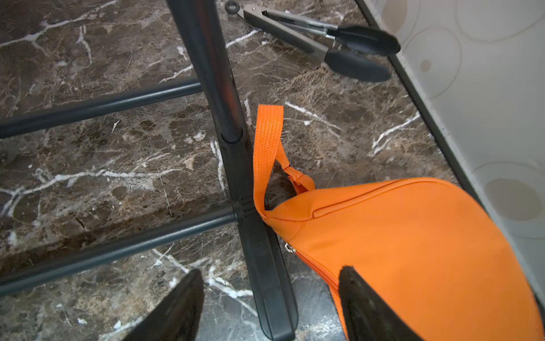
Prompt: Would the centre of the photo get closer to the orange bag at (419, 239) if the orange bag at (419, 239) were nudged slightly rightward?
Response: no

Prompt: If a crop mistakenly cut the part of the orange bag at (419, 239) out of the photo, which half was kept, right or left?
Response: left

